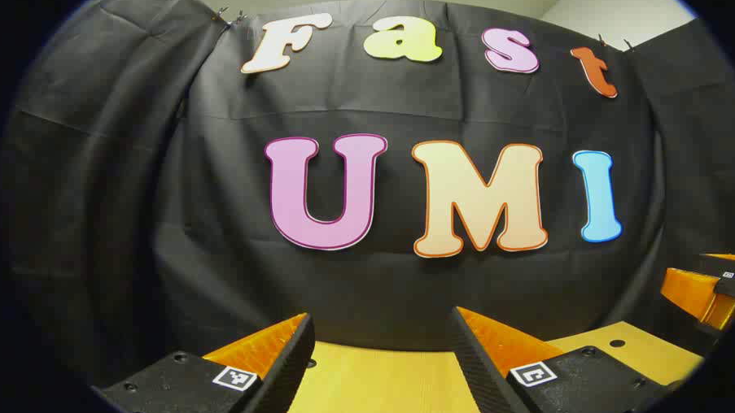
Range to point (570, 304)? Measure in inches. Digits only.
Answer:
19.8
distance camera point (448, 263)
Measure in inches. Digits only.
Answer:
22.5
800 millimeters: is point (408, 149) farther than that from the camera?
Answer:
No.
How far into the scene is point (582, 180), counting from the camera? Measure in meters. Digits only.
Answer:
0.514
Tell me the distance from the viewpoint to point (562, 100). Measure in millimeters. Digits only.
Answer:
554
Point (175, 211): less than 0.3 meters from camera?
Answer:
No.
